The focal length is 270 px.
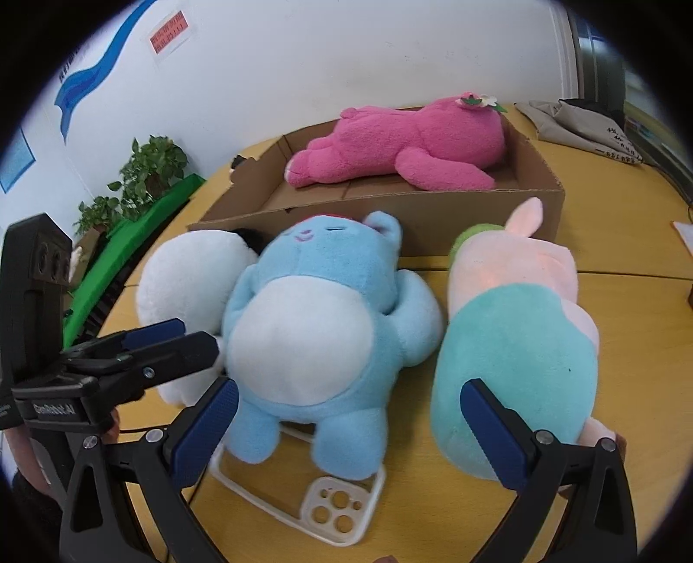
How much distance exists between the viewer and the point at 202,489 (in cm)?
17.6

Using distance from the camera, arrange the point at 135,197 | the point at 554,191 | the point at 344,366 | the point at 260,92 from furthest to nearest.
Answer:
the point at 135,197, the point at 260,92, the point at 554,191, the point at 344,366

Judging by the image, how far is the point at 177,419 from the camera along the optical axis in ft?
0.229

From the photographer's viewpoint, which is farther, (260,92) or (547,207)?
(260,92)

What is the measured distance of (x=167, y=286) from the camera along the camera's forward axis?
20.7 cm

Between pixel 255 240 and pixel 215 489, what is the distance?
27.3 centimetres

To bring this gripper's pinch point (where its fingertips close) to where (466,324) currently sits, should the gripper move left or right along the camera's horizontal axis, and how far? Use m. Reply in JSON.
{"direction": "right", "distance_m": 0.061}

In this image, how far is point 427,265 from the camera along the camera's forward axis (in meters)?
0.265

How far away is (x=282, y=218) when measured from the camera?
0.267m

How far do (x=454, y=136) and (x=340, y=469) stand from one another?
376 mm

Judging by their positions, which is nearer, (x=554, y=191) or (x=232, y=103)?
(x=554, y=191)

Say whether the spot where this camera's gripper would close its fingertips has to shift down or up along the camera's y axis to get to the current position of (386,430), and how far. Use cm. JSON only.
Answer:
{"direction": "down", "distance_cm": 4.4}

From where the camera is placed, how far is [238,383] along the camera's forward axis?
16.2 cm

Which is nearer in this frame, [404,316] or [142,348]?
[142,348]

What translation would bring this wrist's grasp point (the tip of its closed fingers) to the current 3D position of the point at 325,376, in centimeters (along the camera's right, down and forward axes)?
(-1.3, 0.5, 1.2)

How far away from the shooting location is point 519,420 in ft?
0.231

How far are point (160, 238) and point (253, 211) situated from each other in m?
0.412

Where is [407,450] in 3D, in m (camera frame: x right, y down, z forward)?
(0.043, 0.107, 0.166)

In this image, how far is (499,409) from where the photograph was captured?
79 mm

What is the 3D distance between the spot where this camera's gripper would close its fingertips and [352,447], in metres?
0.049

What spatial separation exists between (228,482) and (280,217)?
26.5 cm

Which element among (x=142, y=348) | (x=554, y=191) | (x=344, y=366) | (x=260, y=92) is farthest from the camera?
(x=260, y=92)

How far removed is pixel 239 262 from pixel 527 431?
25.8 centimetres

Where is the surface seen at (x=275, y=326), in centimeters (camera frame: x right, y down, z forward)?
(-4.4, 1.6, 15.7)

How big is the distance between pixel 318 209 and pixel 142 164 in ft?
4.117

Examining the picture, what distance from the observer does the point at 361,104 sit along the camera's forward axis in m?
0.762

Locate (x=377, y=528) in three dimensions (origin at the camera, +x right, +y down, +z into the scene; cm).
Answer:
(2.1, 15.8, 13.3)
